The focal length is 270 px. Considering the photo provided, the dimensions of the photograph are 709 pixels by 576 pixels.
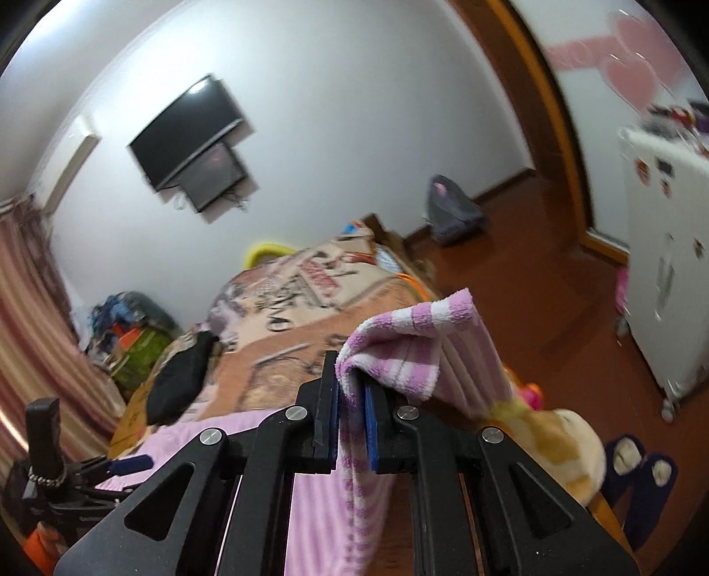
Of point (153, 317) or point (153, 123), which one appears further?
point (153, 317)

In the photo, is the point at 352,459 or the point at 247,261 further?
the point at 247,261

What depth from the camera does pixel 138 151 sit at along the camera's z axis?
120.5 centimetres

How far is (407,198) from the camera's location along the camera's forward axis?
1.780m

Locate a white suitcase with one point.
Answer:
[665, 265]

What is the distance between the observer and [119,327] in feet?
4.709

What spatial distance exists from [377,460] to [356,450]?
3.3 cm

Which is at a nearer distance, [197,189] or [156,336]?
[197,189]

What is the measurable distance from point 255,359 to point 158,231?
161.8cm

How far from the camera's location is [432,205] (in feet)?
5.453

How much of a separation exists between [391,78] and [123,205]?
6.726 feet

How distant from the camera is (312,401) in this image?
9.0 centimetres

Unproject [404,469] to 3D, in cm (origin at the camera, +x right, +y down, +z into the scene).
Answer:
(1.6, 5.2, 6.7)

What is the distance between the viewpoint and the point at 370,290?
537 millimetres

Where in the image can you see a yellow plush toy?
(562, 448)

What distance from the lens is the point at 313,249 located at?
87.1cm

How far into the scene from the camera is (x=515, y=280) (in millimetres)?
1062

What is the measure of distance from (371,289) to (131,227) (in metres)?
1.890

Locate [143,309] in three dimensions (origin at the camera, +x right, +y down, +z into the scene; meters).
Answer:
(-1.482, 0.121, 1.562)
